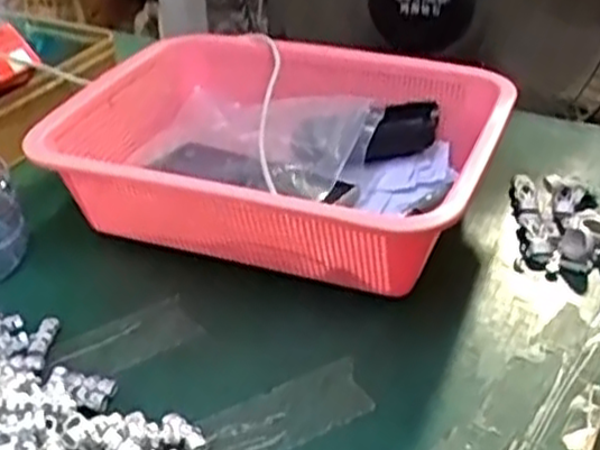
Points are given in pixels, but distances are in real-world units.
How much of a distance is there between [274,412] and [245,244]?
0.392 ft

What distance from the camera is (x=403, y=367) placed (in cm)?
46.9

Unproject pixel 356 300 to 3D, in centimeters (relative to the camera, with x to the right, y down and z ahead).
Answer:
(3.6, 4.8, 51.6)

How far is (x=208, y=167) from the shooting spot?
0.572m

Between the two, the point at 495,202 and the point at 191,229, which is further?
the point at 495,202

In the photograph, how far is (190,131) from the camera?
644 mm

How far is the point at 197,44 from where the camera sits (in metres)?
0.663

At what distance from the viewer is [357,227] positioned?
1.499ft

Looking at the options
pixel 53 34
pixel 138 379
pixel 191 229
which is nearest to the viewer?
pixel 138 379

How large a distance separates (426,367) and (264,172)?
6.64 inches

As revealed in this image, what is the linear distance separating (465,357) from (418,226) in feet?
0.298

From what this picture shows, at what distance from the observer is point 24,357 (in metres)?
0.480

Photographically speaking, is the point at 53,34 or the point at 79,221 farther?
the point at 53,34

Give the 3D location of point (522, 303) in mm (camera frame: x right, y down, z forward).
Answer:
(141, 50, 509)

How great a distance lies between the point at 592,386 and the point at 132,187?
0.304 metres

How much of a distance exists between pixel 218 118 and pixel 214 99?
0.049 m

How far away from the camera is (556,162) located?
655 millimetres

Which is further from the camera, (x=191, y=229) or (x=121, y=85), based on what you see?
(x=121, y=85)

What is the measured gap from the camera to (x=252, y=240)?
1.681ft

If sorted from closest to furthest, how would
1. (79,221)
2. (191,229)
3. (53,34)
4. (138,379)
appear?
(138,379)
(191,229)
(79,221)
(53,34)

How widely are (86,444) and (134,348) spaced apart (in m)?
0.108

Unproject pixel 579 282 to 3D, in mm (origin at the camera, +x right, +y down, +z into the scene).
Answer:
(181, 37, 519)

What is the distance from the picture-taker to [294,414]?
0.444 m
